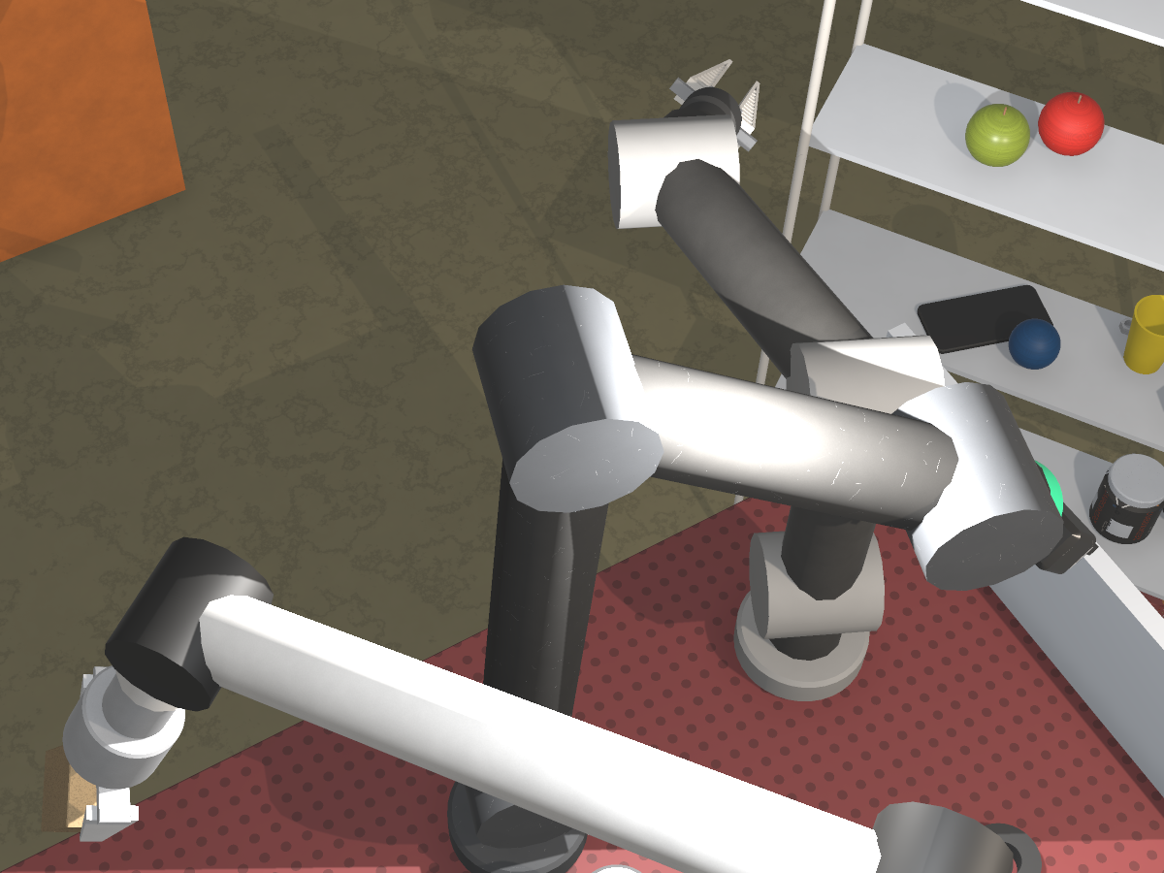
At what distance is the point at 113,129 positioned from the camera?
3028 millimetres

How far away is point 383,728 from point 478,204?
2.261 metres

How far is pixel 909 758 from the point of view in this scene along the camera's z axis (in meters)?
1.676

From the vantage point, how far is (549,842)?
1.582 m

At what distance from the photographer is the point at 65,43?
284.6 centimetres

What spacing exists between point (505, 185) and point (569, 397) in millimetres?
2230

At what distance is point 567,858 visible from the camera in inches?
62.14

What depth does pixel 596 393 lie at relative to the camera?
3.503 ft

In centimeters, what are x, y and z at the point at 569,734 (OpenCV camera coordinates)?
(-0.7, 16.1, 100.1)

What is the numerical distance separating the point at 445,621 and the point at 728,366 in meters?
0.658

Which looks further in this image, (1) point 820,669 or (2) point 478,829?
(1) point 820,669

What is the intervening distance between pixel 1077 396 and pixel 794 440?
1.242m

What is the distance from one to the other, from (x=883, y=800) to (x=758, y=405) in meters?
0.643

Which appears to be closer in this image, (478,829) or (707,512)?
(478,829)

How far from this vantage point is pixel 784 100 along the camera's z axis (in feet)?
11.137

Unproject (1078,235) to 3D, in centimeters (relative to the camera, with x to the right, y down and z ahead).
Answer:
(54.7, -22.2, 204.0)

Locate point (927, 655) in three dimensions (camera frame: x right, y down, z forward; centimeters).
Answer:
(32.5, 20.5, 173.8)

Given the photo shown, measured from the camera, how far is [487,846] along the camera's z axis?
1.579 metres

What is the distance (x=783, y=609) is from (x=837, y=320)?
0.297 m

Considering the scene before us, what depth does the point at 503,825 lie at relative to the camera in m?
1.493

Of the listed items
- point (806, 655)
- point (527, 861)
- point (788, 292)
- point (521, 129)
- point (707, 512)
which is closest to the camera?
point (788, 292)

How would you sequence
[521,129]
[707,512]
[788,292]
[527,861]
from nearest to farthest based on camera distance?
[788,292], [527,861], [707,512], [521,129]

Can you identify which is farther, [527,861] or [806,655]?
[806,655]
